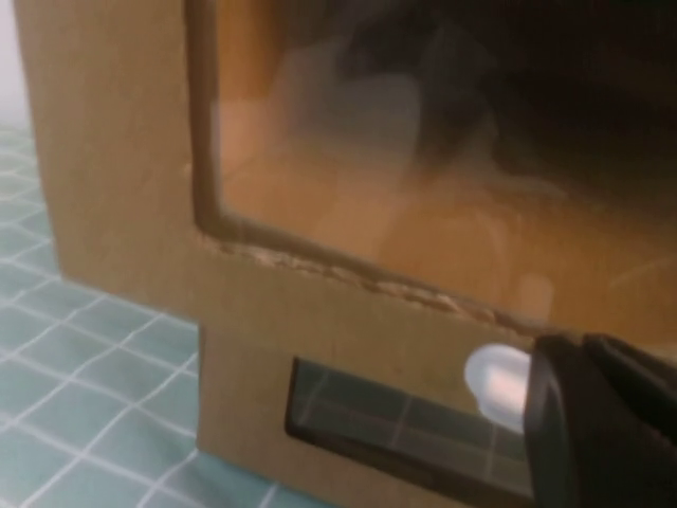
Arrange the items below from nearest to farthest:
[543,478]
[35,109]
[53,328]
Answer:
[543,478] → [35,109] → [53,328]

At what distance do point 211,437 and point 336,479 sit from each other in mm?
59

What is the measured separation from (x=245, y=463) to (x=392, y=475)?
0.067m

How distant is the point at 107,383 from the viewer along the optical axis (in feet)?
1.113

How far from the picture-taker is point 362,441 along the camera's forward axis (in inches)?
10.54

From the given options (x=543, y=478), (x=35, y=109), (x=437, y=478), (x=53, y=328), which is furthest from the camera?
(x=53, y=328)

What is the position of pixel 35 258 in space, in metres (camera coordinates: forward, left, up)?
(0.445, 0.204, 0.002)

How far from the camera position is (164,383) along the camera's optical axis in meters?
0.344

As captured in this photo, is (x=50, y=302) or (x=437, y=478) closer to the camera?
(x=437, y=478)

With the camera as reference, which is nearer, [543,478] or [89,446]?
[543,478]

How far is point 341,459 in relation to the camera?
10.66 inches

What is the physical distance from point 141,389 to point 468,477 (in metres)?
0.174

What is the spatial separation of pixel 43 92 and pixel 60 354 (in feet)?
0.778

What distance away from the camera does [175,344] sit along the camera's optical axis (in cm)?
37.5

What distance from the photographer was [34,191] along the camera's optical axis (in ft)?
1.786

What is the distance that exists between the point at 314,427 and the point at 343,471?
0.023m

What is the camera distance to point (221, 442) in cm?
28.6

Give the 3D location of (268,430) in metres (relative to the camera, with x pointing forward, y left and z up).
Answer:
(0.274, 0.027, -0.072)

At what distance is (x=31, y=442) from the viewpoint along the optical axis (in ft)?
0.981

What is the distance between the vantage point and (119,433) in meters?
0.309

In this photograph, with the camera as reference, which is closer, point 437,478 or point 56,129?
point 56,129

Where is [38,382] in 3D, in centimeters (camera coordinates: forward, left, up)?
(33.5, 15.1, -6.3)
